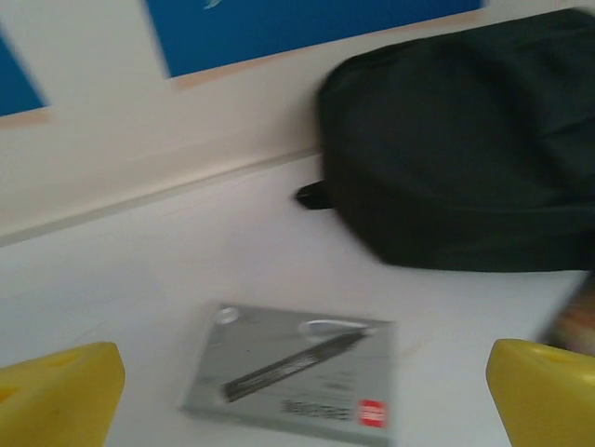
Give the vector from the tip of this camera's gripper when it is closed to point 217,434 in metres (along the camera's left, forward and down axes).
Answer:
(0.061, 0.173, 0.120)

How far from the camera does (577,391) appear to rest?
0.214ft

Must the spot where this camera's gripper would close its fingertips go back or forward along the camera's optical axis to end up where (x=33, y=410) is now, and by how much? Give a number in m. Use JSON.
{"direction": "back", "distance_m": 0.028}

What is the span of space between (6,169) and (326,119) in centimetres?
35.7

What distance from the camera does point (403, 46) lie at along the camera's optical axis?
460mm

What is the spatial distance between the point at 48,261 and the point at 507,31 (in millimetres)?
587

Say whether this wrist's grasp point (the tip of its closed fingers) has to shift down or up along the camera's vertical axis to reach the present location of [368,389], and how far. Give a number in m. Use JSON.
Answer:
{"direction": "down", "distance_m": 0.079}

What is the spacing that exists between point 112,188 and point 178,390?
0.282 m

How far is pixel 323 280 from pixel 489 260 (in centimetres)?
14.8

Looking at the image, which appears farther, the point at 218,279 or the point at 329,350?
the point at 218,279

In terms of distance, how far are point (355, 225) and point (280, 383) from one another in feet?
0.570

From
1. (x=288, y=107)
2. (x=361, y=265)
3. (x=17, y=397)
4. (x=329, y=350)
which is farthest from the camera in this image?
(x=288, y=107)

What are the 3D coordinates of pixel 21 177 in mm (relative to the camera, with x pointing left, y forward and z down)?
(315, 413, -52)

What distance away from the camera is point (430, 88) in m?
0.408

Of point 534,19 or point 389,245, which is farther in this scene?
point 534,19

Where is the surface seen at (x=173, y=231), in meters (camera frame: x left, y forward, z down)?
(0.142, 0.417, 0.010)

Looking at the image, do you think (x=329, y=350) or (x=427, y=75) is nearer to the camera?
(x=329, y=350)

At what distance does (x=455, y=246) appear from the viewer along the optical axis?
0.307m

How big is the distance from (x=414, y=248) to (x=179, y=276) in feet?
0.756

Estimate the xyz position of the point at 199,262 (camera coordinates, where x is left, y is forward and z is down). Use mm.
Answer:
(103, 382, 41)

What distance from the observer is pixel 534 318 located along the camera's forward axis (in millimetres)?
309

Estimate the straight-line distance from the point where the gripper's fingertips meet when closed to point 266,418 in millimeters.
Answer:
177

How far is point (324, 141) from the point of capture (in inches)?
14.28

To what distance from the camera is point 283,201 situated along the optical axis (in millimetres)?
437

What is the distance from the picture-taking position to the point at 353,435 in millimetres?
236

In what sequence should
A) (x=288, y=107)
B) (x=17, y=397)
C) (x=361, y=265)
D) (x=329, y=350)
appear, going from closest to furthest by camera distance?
(x=17, y=397) → (x=329, y=350) → (x=361, y=265) → (x=288, y=107)

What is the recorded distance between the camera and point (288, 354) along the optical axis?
270 mm
